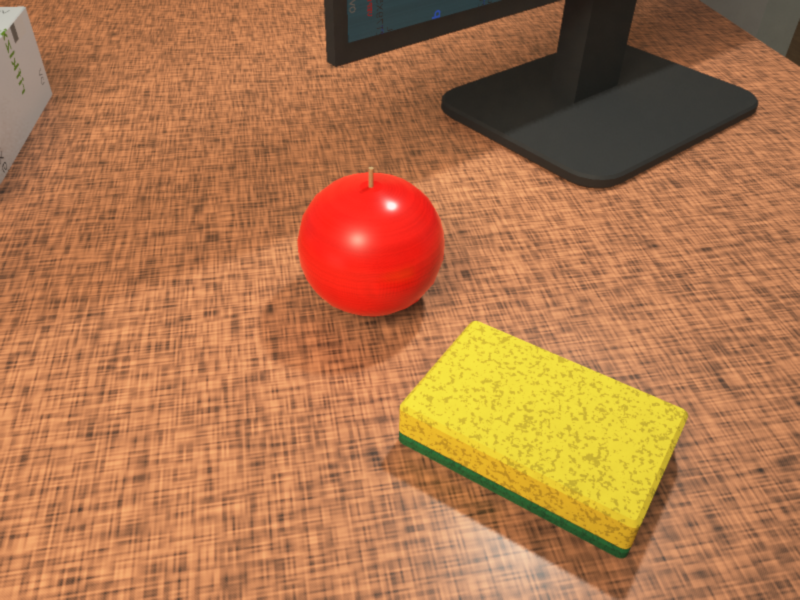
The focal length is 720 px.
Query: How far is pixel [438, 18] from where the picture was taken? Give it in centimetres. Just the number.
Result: 41.5
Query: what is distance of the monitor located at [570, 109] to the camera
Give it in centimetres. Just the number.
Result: 55.6
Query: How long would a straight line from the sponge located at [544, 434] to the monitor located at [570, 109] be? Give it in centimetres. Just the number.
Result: 33.8
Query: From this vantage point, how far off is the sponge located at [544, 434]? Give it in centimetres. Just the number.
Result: 29.5
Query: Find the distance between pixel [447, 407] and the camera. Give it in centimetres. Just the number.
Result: 30.5
